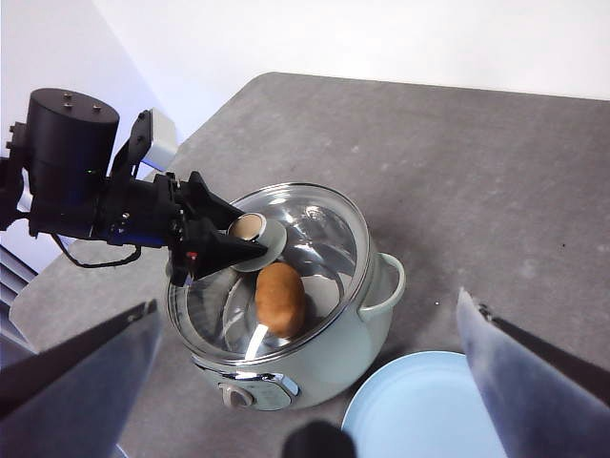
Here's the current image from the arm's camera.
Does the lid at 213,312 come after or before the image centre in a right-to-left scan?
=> after
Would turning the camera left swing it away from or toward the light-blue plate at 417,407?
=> away from
